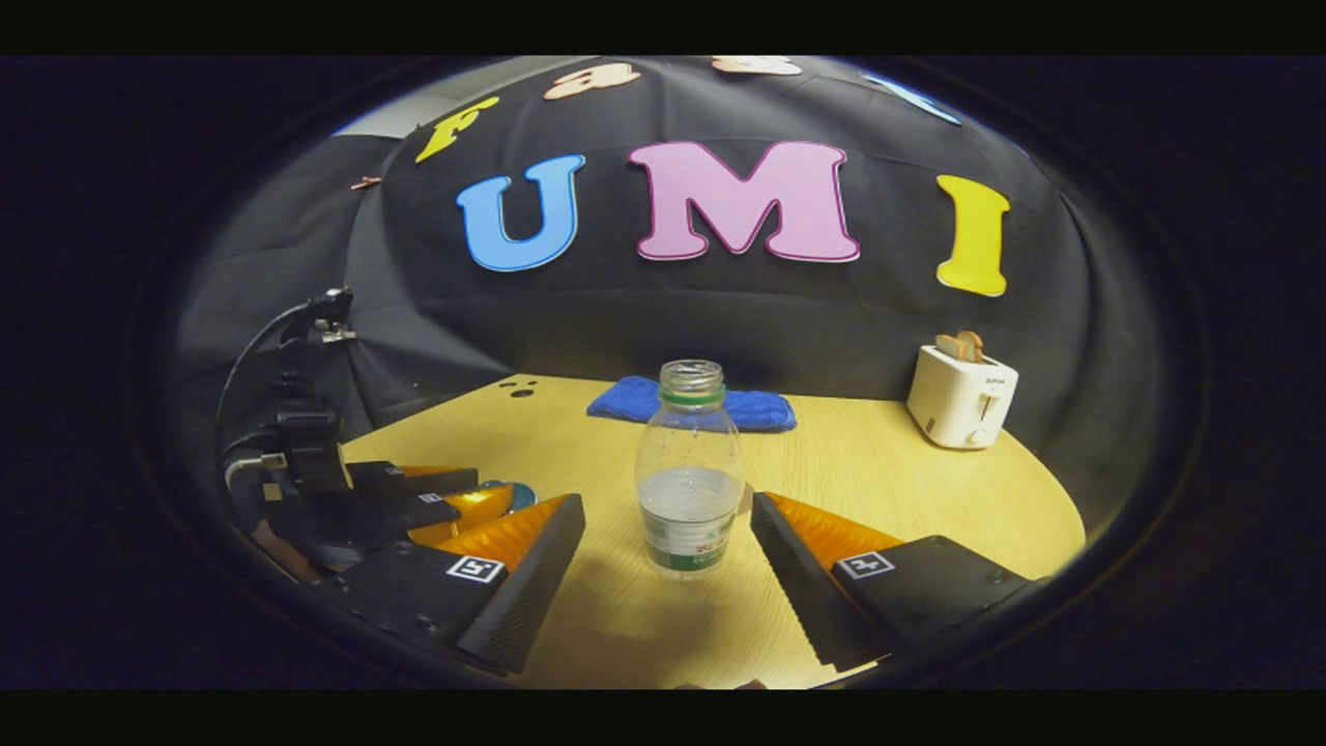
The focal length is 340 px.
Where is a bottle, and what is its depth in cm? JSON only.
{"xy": [688, 457], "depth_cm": 19.9}
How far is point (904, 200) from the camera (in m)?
0.385
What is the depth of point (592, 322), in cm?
70.2
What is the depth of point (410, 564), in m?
0.065
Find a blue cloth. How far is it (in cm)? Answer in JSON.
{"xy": [775, 415], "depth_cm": 52.6}
